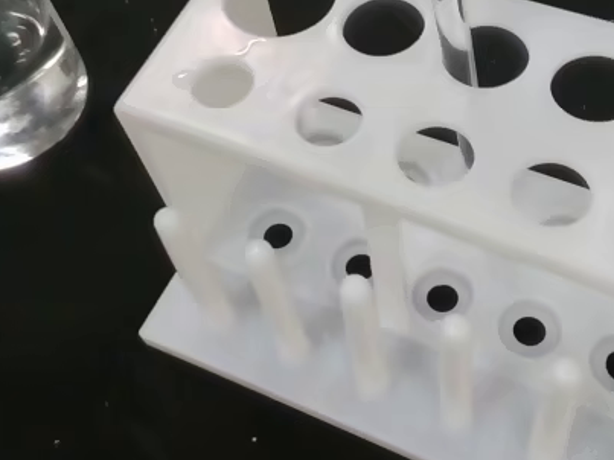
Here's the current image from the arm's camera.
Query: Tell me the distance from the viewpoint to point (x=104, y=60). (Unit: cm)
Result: Around 36.2cm.
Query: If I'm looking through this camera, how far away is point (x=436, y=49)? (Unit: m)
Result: It's 0.231m away.
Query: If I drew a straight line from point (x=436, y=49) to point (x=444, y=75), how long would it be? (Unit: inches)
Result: They're about 0.3in apart.
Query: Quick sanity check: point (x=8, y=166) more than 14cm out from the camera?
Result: yes
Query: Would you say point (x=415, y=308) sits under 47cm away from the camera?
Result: yes
